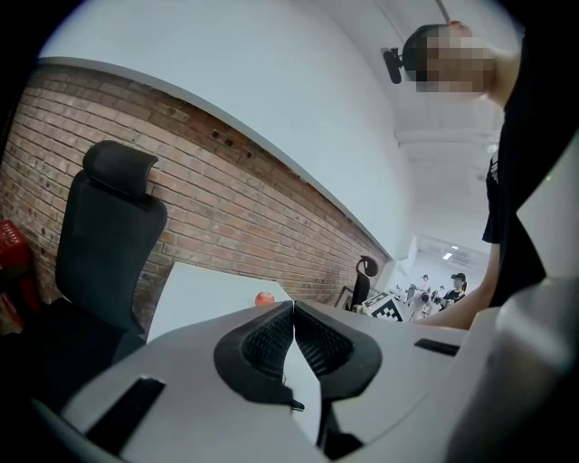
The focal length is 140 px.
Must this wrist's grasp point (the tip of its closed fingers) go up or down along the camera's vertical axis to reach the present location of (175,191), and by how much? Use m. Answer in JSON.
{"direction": "up", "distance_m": 0.242}

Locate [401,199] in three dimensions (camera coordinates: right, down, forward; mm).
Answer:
(1704, -534, 1792)

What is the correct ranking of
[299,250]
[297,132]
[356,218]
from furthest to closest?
[356,218], [299,250], [297,132]

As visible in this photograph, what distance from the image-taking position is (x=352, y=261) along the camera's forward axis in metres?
1.526

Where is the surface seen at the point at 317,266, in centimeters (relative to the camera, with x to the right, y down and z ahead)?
(20.9, 28.7, 115.2)

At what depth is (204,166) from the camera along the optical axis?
53.6cm

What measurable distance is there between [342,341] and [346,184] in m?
1.016

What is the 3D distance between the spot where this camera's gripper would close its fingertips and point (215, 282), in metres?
0.605

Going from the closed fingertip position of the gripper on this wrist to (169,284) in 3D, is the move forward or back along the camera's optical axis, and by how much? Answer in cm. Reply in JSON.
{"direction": "forward", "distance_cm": 27.2}

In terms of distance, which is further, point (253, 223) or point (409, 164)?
point (409, 164)

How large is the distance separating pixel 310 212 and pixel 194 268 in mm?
790

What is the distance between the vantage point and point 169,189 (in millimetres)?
471

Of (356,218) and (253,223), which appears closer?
(253,223)

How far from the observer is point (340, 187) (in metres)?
0.892

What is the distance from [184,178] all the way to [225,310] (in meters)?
0.586

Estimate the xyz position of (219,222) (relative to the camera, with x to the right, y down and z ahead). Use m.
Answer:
(-0.370, -0.052, 0.638)

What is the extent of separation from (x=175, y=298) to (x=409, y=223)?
3.531 m

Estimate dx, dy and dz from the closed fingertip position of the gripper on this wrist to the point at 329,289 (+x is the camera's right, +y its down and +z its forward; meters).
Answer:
(0.388, 0.558, 1.274)

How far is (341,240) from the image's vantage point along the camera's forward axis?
4.193ft

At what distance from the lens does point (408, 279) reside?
9.859 ft

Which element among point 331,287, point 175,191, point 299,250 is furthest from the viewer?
point 331,287

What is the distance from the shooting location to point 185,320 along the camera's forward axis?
29.4cm

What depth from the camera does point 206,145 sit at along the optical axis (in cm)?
51.2

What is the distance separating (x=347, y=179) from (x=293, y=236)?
575mm

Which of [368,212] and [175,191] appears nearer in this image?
[175,191]

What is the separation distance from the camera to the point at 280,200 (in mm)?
808

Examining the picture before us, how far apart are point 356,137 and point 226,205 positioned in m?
1.070
